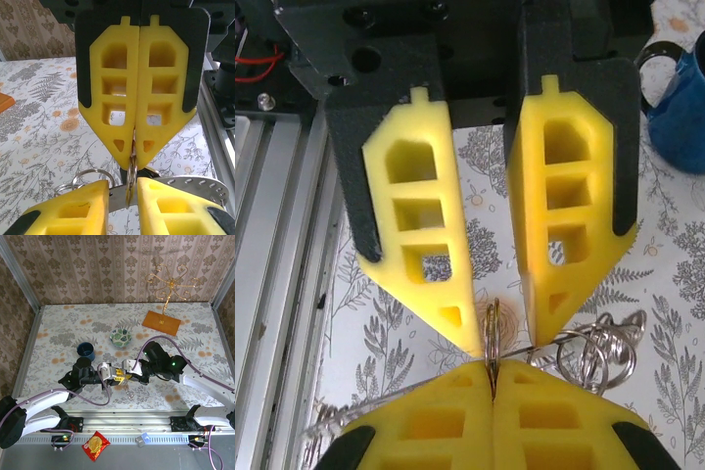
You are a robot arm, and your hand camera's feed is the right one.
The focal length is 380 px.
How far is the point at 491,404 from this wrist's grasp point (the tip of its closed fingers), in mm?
24

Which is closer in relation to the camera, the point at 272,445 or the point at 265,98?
the point at 272,445

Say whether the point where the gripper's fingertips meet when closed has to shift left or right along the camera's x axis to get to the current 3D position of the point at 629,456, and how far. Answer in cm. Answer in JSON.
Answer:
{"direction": "right", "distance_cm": 1.7}

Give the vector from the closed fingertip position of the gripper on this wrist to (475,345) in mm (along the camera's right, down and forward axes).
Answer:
(-4, -8, 2)

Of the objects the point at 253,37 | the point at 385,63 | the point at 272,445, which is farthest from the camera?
the point at 253,37

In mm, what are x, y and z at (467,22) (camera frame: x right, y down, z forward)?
(-1, -48, 86)

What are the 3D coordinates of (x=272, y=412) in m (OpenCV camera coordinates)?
(-0.123, 0.111, 0.242)

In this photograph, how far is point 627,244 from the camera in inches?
3.64

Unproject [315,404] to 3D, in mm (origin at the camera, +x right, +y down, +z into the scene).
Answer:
(-96, 106, 242)

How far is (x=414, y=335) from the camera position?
0.857 feet

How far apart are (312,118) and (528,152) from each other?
0.291 metres

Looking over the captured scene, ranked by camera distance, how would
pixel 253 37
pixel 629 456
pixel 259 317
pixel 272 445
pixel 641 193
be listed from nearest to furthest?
pixel 629 456 < pixel 272 445 < pixel 259 317 < pixel 641 193 < pixel 253 37

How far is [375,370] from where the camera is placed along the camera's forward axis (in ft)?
0.826

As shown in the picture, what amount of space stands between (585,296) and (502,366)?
0.027m

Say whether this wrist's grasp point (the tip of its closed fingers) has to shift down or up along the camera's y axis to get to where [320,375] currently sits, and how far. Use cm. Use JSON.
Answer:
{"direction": "down", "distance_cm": 5.5}

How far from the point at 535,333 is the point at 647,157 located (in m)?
0.285

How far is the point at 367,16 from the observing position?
0.084m

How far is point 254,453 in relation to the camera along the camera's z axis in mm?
232

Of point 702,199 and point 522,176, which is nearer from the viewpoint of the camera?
point 522,176

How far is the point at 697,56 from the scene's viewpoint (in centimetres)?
25.9

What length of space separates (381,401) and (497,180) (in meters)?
0.182

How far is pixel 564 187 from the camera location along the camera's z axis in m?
0.093

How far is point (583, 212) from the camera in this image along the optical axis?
9.0 centimetres

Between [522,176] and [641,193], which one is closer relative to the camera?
[522,176]

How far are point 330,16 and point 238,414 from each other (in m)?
0.251

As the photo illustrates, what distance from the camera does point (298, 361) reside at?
0.254 m
